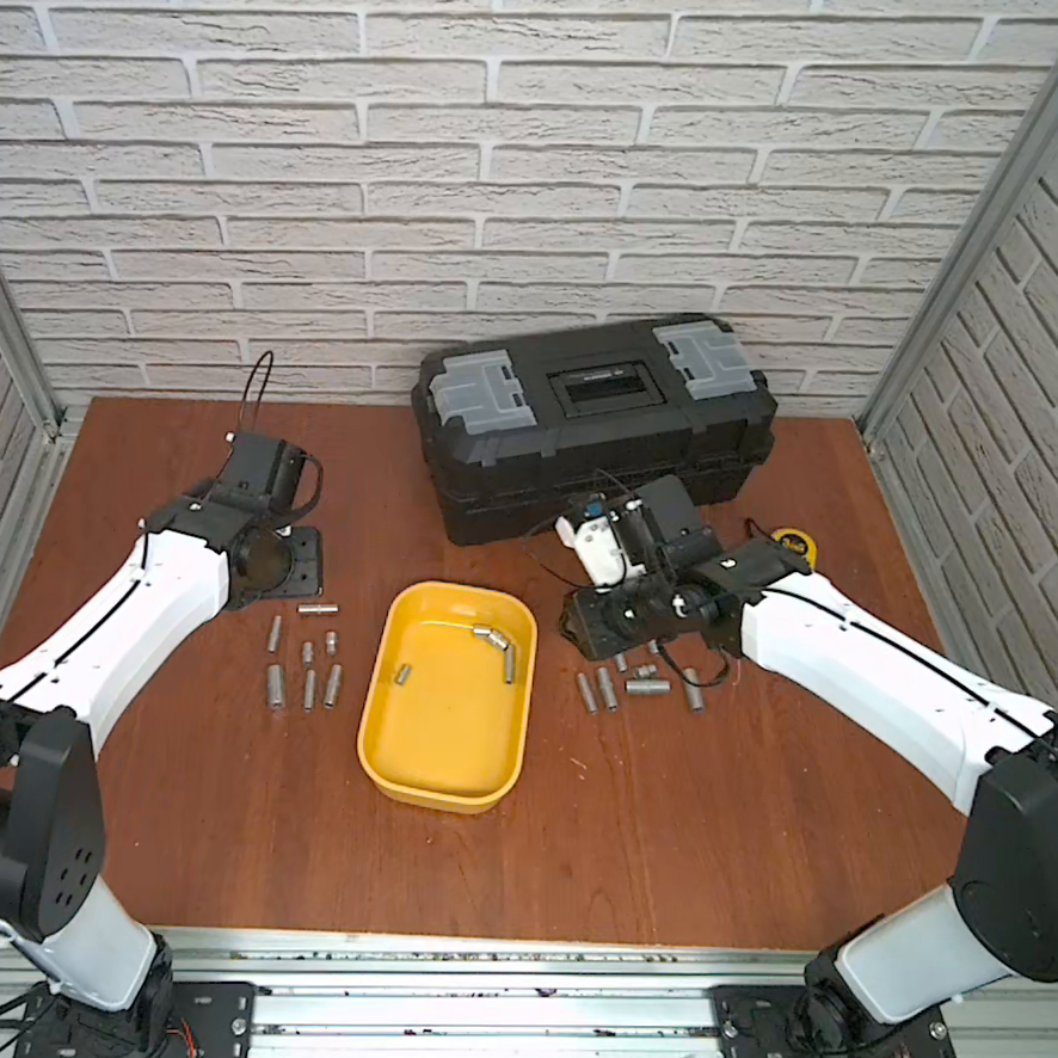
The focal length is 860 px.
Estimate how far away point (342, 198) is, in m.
1.016
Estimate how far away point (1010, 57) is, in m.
0.882
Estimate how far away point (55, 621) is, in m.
1.024
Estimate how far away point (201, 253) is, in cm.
107.0
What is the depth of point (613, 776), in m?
0.908
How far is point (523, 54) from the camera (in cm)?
88.2
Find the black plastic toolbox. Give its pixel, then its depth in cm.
(517, 435), 97.4 cm
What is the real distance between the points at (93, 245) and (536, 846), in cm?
86.1
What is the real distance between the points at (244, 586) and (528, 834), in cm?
42.6
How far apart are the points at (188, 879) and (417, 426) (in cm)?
57.8
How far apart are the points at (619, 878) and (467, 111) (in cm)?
80.8
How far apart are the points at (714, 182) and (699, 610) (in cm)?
60.2
